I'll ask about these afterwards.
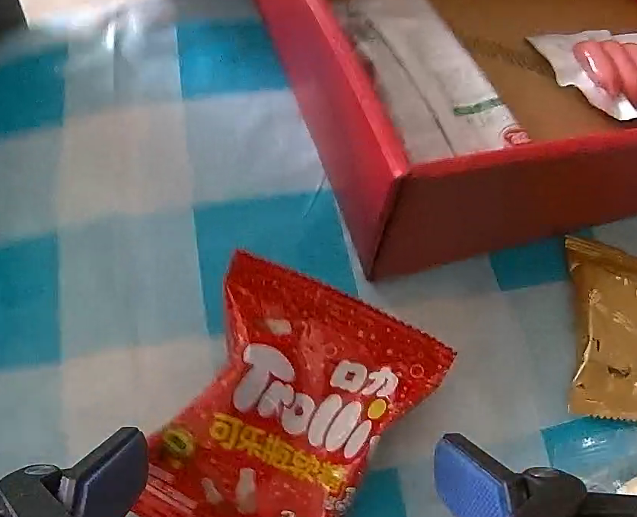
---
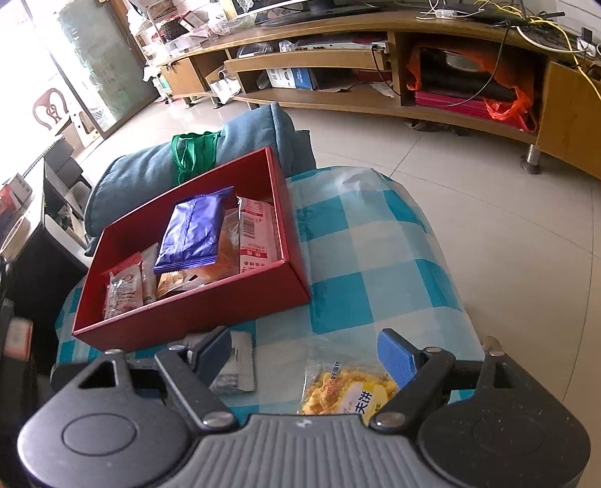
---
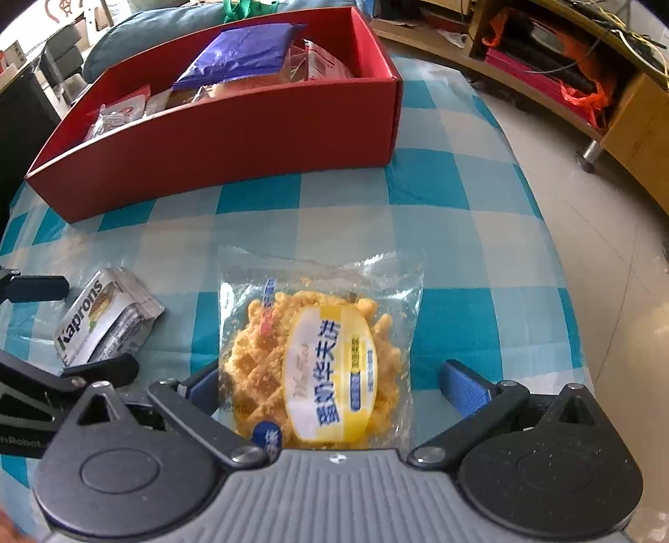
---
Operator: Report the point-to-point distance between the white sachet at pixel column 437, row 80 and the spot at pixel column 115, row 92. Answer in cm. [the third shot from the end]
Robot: approx. 14.3 cm
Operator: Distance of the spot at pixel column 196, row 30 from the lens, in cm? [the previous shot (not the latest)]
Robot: approx. 111.6 cm
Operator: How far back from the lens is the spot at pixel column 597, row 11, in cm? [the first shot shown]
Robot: approx. 31.0 cm
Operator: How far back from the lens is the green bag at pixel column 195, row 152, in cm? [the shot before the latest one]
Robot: approx. 42.4 cm
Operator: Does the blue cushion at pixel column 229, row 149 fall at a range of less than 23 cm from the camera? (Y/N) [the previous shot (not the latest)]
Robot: N
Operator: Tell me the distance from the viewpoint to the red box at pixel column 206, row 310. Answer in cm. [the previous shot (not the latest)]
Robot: approx. 25.6 cm
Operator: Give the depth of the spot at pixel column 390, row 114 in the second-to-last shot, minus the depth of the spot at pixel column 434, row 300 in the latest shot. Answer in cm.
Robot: 59.9 cm
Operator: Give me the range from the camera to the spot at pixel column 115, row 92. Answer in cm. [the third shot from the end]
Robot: approx. 24.4 cm
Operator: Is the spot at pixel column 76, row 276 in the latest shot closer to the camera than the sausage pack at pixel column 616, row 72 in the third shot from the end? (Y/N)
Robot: Y
